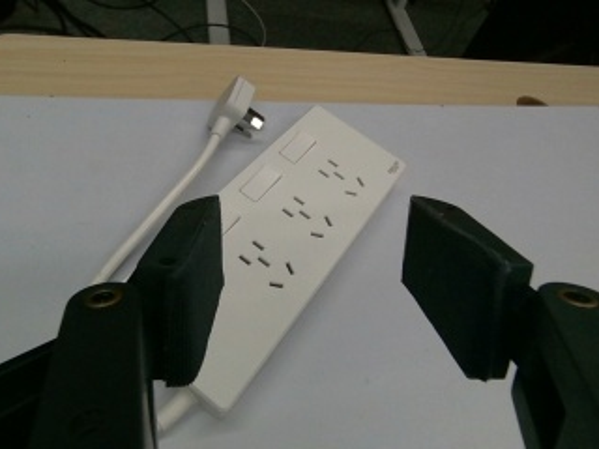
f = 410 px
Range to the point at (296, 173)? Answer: Roughly 0.276 m.
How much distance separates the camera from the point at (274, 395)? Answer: Roughly 0.223 m.
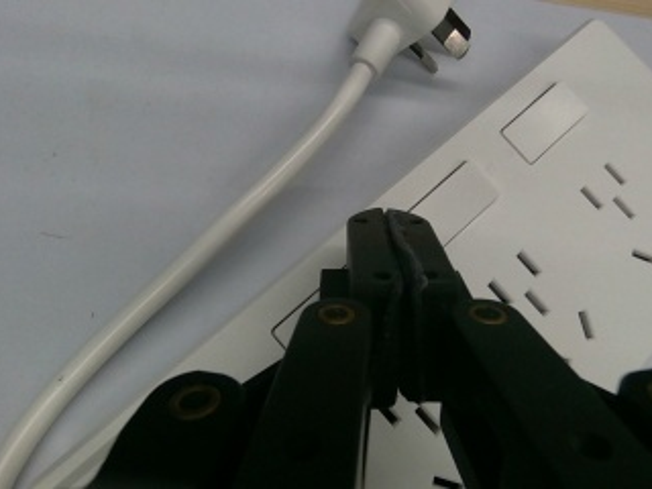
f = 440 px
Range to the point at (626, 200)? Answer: Roughly 0.129 m.
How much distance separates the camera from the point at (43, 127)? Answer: Roughly 0.141 m.
